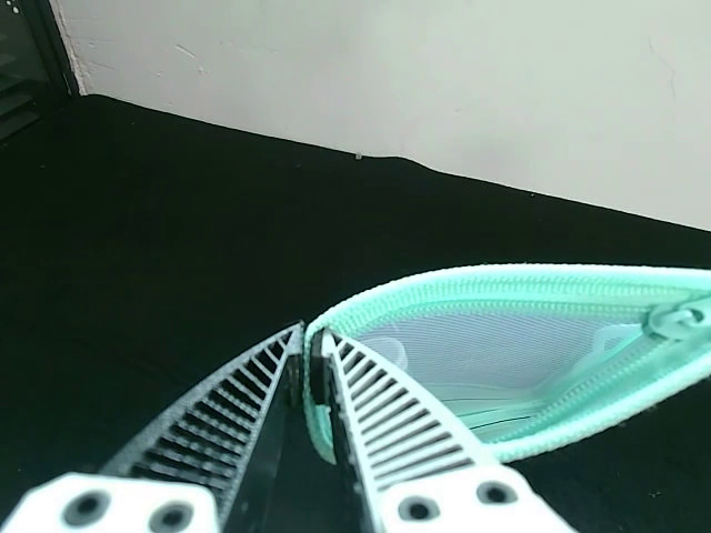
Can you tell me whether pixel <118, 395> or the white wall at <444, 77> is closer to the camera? Pixel <118, 395>.
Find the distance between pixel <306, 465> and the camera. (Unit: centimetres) 32.3 cm.
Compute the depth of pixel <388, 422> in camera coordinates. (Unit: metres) 0.100 m.
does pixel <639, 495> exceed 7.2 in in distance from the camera Yep.
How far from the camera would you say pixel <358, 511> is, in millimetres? 87 mm.
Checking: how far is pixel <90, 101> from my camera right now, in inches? 26.1 in.
